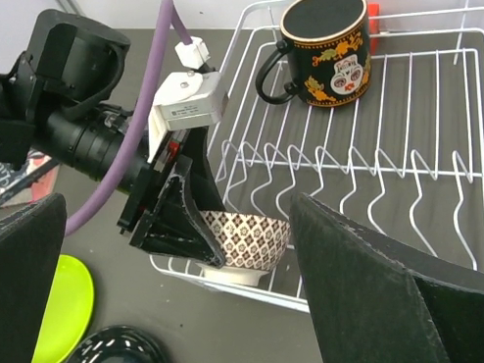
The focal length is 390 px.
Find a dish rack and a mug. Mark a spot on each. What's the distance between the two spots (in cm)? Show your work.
Dish rack: pixel (404, 159), depth ~ 44.6 cm
Mug: pixel (325, 26), depth ~ 44.5 cm
Gap in the image plane ~ 18.0 cm
Depth gap = 44.6 - 44.5 = 0.1 cm
Distance = sqrt(gap in the image plane**2 + depth gap**2) = sqrt(18.0**2 + 0.1**2) = 18.0 cm
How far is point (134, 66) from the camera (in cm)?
78.1
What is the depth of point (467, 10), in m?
0.485
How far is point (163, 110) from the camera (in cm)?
26.2
